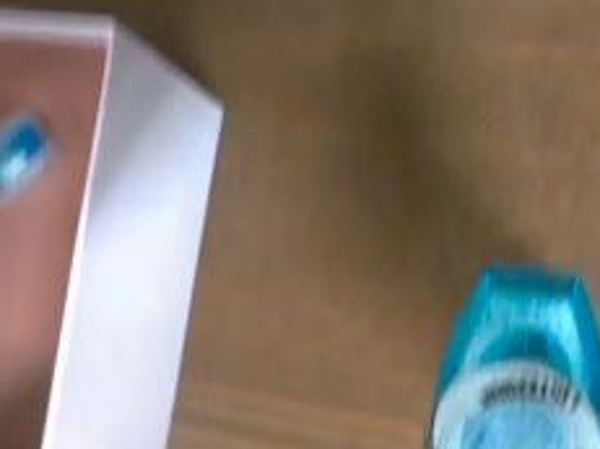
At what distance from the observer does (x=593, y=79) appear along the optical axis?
318mm

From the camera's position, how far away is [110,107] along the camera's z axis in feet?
0.885

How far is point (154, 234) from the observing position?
30.9 centimetres

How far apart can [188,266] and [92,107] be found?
0.087m

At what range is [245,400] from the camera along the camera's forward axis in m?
0.335

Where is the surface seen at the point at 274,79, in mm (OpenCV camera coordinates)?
(-10, -60, 354)

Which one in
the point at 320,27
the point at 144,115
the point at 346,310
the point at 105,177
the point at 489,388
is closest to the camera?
the point at 489,388

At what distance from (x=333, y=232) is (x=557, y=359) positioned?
0.547 ft

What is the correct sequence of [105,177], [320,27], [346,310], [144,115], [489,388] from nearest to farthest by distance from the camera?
[489,388], [105,177], [144,115], [346,310], [320,27]

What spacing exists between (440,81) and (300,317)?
0.109 m

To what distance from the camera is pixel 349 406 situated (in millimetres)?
323

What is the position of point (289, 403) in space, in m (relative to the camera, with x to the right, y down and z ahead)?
(-0.004, 0.071, 0.330)

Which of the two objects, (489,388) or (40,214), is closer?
(489,388)

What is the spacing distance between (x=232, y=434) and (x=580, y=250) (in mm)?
153

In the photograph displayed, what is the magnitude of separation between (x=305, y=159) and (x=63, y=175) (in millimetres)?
108

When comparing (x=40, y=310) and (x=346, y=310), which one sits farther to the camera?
(x=40, y=310)

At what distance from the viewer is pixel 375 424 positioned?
0.319m

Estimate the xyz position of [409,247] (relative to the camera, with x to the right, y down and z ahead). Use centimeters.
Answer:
(4.3, 0.9, 32.7)

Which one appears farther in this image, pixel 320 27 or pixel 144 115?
pixel 320 27

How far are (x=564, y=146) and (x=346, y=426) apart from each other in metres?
0.136

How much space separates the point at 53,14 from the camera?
38.9cm

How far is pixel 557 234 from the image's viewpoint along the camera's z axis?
1.023ft

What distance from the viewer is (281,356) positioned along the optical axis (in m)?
0.334
